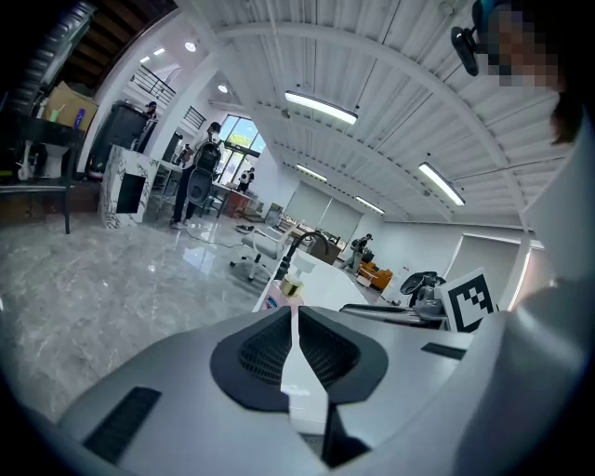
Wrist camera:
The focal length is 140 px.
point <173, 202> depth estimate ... 1.75 m.
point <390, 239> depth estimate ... 4.71 m.
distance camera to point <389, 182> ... 3.16 m.
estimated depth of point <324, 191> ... 4.53 m.
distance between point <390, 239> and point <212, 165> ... 5.75 m.
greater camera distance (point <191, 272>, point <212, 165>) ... Point <212, 165>.
